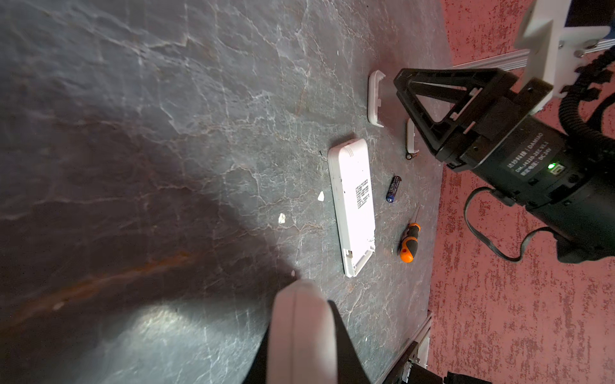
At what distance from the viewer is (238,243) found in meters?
0.129

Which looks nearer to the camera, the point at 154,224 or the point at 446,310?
the point at 154,224

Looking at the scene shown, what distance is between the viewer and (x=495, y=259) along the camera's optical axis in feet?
1.971

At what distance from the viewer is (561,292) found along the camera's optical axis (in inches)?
20.41

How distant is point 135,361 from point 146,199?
2.59 inches

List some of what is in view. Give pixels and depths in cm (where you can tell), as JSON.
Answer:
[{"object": "white remote control", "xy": [299, 352]}, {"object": "orange-and-black screwdriver", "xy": [409, 242], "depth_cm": 36.6}]

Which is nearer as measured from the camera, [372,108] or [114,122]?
[114,122]

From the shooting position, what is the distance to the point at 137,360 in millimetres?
94

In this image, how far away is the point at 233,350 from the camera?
130mm

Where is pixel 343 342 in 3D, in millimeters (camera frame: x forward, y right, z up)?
(71, 13, -47)

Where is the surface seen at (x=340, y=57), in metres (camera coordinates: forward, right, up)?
(0.198, 0.033, 0.114)

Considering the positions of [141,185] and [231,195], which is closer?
[141,185]

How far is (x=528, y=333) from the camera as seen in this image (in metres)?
0.541

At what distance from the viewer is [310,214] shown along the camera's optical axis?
7.07 inches

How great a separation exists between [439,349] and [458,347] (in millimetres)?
52

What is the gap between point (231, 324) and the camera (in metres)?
0.129

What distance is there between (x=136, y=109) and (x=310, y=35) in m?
0.134

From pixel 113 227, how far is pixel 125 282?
2.2 centimetres
